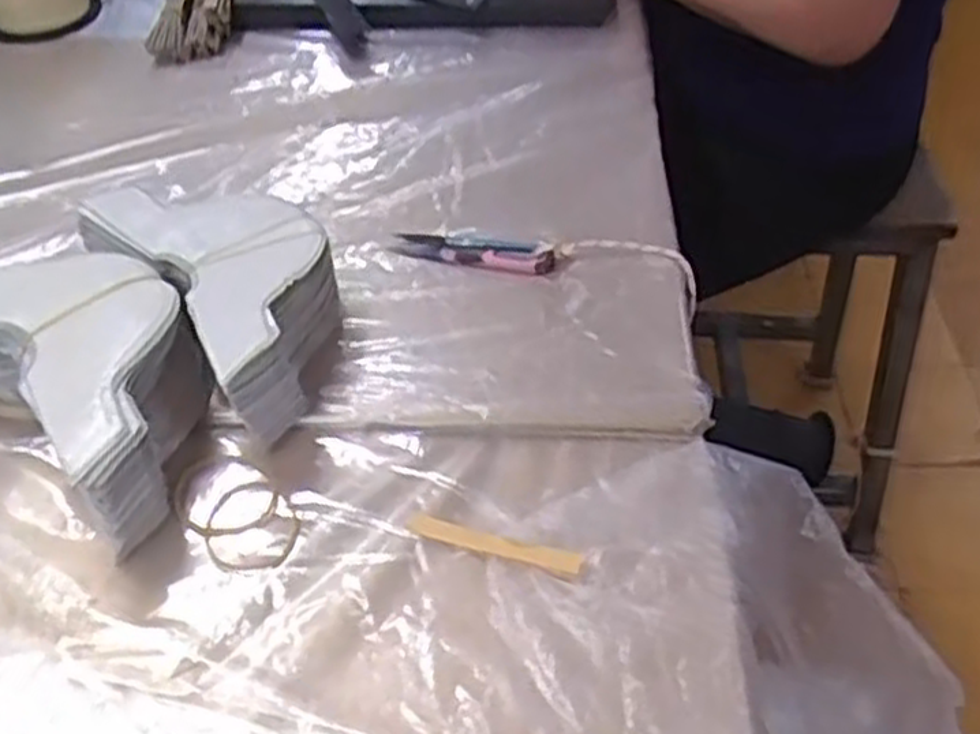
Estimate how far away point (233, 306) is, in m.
0.521
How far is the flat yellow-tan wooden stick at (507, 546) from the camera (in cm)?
47.1
